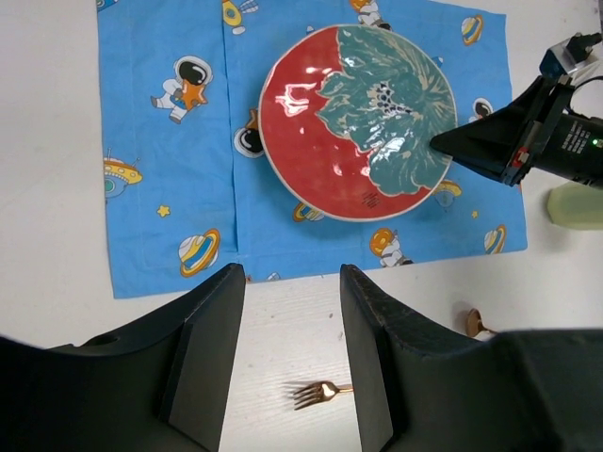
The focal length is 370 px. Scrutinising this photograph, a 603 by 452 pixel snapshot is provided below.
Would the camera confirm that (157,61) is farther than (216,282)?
Yes

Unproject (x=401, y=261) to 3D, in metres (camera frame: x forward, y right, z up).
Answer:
(0.472, 0.125, -0.039)

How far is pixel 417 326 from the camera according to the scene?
83 millimetres

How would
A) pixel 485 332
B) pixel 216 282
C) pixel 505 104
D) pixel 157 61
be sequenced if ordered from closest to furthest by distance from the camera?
pixel 216 282, pixel 157 61, pixel 485 332, pixel 505 104

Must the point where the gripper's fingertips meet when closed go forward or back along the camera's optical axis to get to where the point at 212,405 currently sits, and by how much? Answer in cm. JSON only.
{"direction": "back", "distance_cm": 5.0}

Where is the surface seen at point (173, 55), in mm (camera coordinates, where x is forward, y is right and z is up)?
(383, -137, 185)

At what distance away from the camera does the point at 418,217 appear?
0.48 metres

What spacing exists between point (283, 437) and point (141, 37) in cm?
45.1

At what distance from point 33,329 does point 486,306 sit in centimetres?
53.9

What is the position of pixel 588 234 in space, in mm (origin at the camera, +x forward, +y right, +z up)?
(610, 476, -6)

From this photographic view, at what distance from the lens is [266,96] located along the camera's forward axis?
1.247 feet

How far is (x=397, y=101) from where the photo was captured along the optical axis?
407 millimetres

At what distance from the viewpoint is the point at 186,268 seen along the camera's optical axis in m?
0.38

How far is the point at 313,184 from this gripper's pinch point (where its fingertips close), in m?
0.25

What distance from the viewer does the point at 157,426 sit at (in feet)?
0.22

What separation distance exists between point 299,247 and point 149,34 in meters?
0.27

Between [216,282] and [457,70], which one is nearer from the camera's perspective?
[216,282]

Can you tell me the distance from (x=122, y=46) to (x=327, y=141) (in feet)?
0.74

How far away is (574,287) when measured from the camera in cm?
59.0

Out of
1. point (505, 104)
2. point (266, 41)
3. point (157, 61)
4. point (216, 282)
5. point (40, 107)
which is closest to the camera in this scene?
point (216, 282)

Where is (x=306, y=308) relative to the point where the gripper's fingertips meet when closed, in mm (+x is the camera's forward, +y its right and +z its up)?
(273, 9, -72)

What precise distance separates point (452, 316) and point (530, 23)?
1.599 ft

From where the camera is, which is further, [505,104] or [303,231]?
[505,104]

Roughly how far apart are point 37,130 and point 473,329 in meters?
0.55

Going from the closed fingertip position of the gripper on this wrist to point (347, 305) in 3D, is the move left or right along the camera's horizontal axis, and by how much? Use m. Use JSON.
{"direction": "right", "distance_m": 0.021}

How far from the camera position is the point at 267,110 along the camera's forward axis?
1.245 ft

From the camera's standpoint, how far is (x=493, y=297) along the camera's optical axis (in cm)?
52.6
